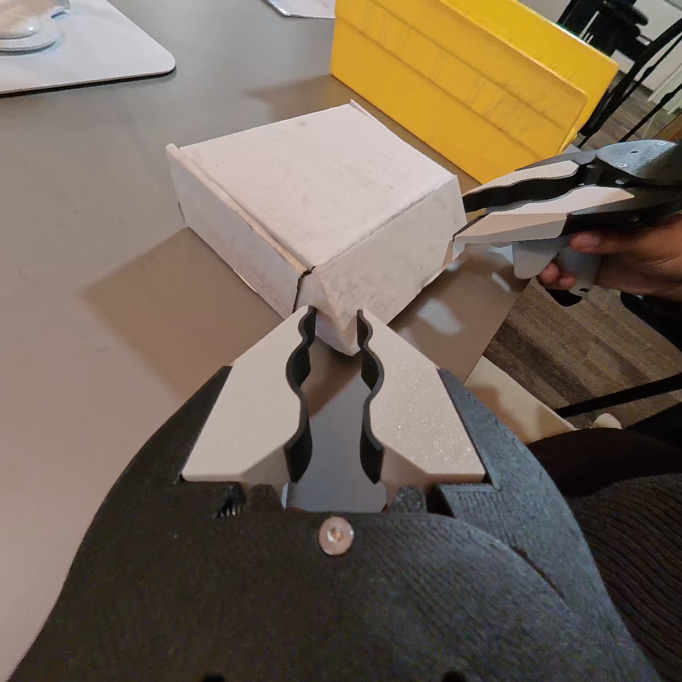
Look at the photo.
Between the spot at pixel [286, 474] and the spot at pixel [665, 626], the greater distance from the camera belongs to the spot at pixel [665, 626].
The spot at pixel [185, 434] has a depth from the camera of 2.9 inches.
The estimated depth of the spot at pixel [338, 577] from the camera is 1.8 inches.
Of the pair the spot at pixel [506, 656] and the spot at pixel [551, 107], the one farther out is the spot at pixel [551, 107].
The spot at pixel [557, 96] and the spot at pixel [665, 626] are 14.3 inches apart.
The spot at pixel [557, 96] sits 9.7 inches from the camera.
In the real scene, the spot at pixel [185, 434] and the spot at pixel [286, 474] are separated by 1.1 inches, point to point.
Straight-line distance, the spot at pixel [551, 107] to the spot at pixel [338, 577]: 14.6 inches.
